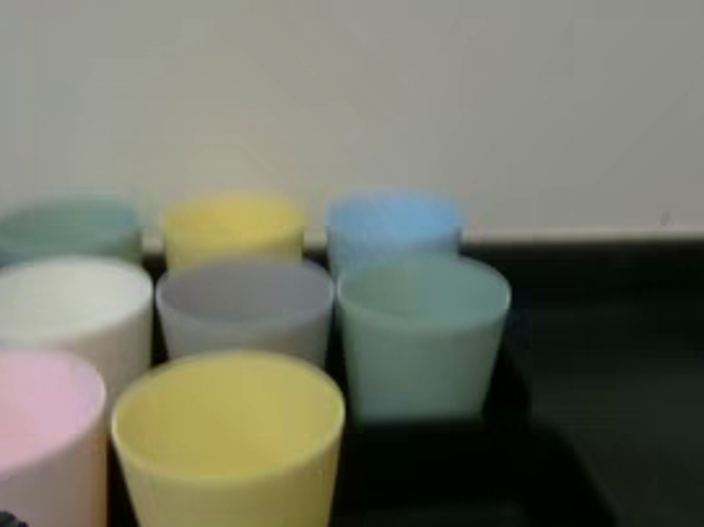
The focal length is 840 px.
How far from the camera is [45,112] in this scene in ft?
1.529

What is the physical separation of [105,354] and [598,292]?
318 mm

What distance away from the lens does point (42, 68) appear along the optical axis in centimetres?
45.8

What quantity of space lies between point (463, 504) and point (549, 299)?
203mm

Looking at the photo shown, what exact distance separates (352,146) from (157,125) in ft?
0.357

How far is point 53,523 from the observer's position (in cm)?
27.1

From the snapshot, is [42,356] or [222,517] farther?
[42,356]

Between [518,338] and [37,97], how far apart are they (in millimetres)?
301

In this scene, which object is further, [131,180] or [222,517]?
[131,180]

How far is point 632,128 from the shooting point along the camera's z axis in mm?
510

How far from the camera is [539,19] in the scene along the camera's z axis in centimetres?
47.9

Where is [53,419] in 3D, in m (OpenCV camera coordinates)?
(-0.107, 0.056, 0.303)

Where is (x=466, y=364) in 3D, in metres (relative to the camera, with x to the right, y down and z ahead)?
(0.048, 0.043, 0.350)

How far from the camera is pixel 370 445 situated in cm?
34.3

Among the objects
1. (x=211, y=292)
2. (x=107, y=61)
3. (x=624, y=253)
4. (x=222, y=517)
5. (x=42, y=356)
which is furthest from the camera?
(x=624, y=253)

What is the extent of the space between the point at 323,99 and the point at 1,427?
0.257m

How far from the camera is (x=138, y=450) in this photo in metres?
0.283

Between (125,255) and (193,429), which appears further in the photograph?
(125,255)

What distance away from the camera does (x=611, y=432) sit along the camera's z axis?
0.414m

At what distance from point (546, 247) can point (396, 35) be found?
155mm

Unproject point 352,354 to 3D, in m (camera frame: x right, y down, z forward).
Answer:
(0.000, 0.040, 0.365)

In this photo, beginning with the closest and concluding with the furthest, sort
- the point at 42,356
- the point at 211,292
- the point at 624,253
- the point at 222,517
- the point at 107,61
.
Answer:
the point at 222,517 → the point at 42,356 → the point at 211,292 → the point at 107,61 → the point at 624,253

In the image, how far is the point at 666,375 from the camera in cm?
46.6
